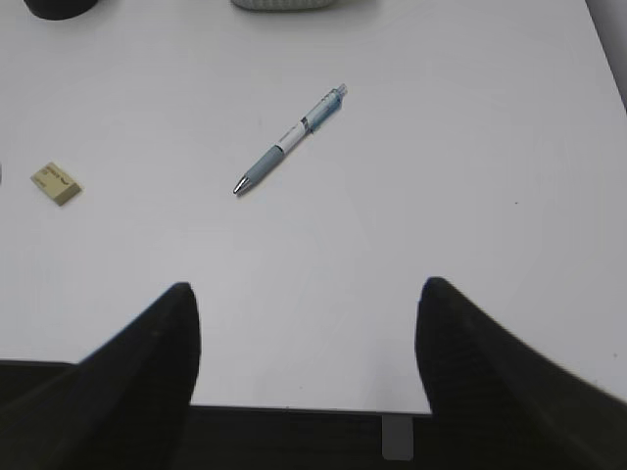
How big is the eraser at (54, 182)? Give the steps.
Actual size ≈ 3.3 cm
Endpoints: (41, 169), (70, 198)
Size in pixels = √((70 − 41)² + (198 − 169)²) = 41 px
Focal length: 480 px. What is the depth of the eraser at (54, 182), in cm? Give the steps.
Depth = focal length × actual size / size in pixels = 480 × 3.3 / 41 = 38.6 cm
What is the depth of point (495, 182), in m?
0.385
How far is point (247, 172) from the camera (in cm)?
38.1
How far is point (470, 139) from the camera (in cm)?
40.6
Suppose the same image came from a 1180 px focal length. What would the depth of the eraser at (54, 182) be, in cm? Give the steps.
Depth = focal length × actual size / size in pixels = 1180 × 3.3 / 41 = 95.0 cm
